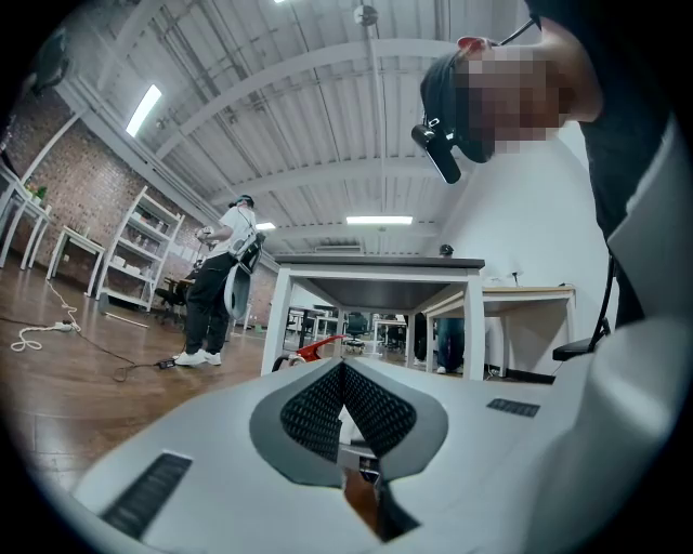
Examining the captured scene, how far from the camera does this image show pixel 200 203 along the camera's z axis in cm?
282.2

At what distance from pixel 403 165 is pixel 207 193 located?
4.203 m

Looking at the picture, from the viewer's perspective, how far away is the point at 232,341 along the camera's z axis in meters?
2.143

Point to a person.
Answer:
(216, 285)

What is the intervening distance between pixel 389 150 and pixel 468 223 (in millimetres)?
1761

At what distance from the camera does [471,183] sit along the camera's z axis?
202.4 cm

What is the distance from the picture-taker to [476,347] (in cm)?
40.1

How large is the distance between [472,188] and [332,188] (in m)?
2.451

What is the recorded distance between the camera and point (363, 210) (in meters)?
3.431

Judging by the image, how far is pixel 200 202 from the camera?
109.38 inches

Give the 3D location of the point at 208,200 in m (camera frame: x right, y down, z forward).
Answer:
(-3.112, -1.676, 2.873)

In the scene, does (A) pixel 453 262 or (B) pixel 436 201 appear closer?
(A) pixel 453 262

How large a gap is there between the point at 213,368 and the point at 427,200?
397.7 centimetres

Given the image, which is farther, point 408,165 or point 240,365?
point 408,165

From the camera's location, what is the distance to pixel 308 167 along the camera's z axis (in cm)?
242.8

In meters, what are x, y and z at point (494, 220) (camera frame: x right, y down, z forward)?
(1.973, -0.720, 1.663)

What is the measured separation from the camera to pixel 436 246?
3.816m

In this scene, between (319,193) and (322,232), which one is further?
(322,232)
